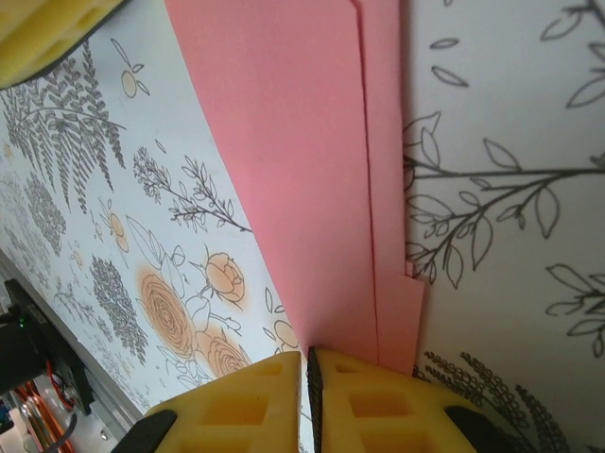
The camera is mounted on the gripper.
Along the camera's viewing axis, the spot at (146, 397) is 0.216m out.
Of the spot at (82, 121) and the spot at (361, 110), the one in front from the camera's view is the spot at (361, 110).
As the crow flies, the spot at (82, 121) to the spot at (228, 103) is 0.093m.
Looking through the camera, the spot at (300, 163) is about 0.074m away.
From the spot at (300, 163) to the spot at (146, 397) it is 0.205m.
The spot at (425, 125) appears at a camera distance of 0.057m.
